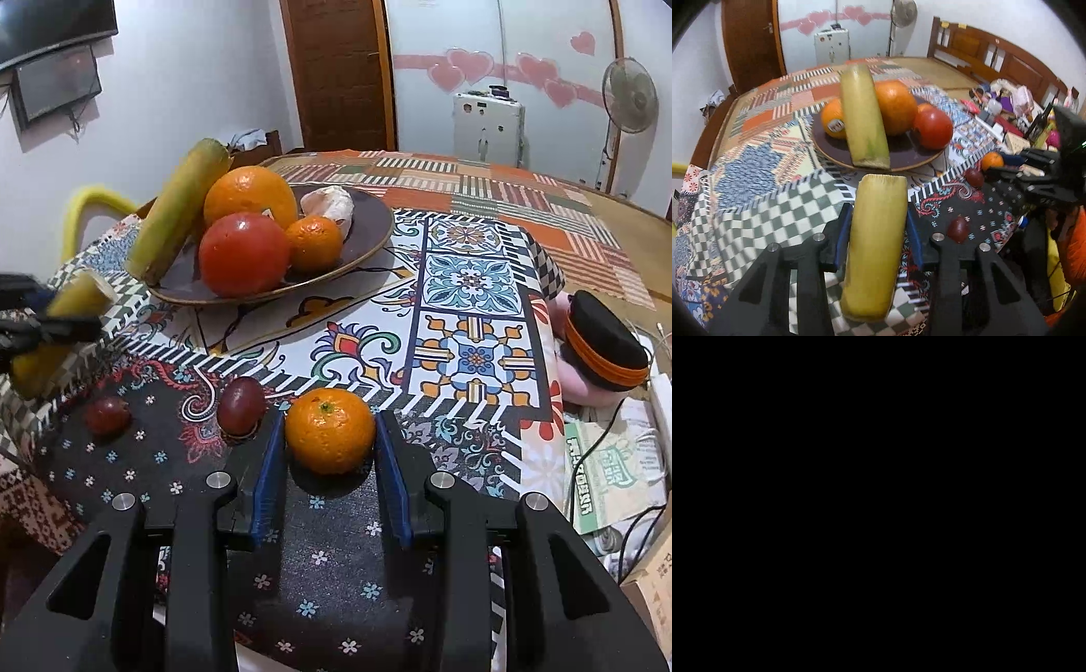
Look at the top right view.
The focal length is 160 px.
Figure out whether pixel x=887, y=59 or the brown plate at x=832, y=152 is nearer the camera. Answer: brown plate at x=832, y=152
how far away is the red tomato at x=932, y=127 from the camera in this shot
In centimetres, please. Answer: 15.5
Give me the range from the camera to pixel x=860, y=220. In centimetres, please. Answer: 9.3
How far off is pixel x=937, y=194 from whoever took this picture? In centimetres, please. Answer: 16.6
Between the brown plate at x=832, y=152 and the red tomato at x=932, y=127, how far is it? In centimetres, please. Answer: 11.3
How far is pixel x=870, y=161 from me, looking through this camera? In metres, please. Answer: 0.134
